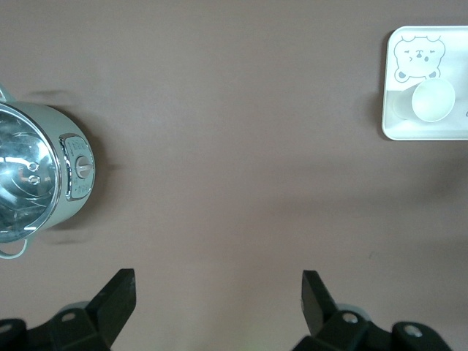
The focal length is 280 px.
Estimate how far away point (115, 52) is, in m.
0.562
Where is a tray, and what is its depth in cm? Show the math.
Location: (421, 53)
Edges: (425, 26), (425, 140)
Size in the image = 140 − 26 = 114 px
Real size ≈ 22.3 cm
Depth = focal length × real size / size in the image = 280 × 22.3 / 114 = 54.8 cm
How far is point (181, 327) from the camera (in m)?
0.656
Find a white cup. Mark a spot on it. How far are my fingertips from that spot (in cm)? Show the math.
Where the fingertips would meet: at (218, 285), depth ≈ 16.4 cm
White cup: at (428, 102), depth ≈ 52.3 cm
Ahead = object depth − fingertip depth = 52.3 − 16.4 = 35.9 cm
Right of the fingertips ≈ 36.8 cm
Down from the fingertips ≈ -20.5 cm
Distance = √(ahead² + right² + down²) = √(35.9² + 36.8² + (-20.5)²) = 55.3 cm
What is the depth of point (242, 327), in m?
0.657
